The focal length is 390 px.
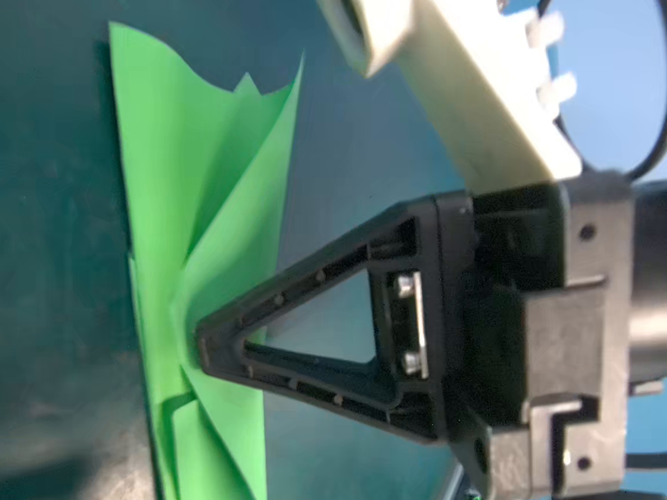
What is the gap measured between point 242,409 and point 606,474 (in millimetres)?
107

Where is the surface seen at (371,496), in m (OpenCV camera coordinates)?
(0.022, 0.132, 0.211)

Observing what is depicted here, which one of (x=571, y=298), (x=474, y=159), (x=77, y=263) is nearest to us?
(x=571, y=298)

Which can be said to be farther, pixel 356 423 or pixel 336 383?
pixel 356 423

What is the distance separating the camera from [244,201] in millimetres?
151

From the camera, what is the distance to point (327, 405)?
0.119 metres

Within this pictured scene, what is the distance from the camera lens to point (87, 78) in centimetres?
10.8

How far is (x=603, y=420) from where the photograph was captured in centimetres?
8.0

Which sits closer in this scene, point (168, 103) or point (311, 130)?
point (168, 103)

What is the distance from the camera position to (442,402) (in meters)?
0.106

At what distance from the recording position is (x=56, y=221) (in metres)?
0.096

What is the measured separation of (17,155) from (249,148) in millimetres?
82

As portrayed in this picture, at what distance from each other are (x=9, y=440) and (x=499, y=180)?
138 millimetres

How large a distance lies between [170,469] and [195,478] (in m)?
0.010

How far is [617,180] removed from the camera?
3.07 inches

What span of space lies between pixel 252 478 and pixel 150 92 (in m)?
0.127

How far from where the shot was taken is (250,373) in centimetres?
12.0

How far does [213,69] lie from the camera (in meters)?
0.149

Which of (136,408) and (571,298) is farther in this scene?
(136,408)

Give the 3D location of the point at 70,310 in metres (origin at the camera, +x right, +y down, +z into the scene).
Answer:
(-0.067, 0.014, 0.095)

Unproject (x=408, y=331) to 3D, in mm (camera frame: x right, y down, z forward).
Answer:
(21, 22, 109)

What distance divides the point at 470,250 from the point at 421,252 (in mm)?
12

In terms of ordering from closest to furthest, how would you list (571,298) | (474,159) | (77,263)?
1. (571,298)
2. (77,263)
3. (474,159)
